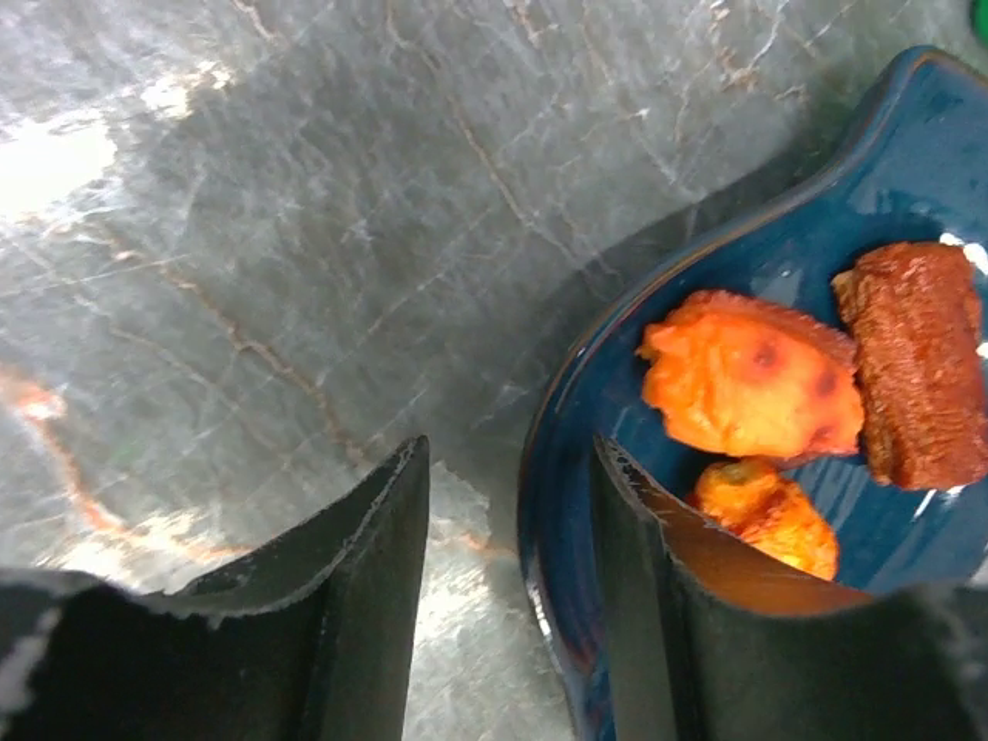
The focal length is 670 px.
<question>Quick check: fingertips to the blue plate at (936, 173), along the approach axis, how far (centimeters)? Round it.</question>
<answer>Around 6 centimeters</answer>
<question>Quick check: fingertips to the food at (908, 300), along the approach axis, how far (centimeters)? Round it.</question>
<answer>Around 4 centimeters</answer>
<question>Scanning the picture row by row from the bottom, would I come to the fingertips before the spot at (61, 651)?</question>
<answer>No</answer>
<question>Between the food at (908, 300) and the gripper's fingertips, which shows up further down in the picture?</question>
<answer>The gripper's fingertips</answer>
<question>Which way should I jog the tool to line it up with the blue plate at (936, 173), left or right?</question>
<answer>Right</answer>
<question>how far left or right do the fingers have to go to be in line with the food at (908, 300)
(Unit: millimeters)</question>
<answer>100 millimeters to the right</answer>
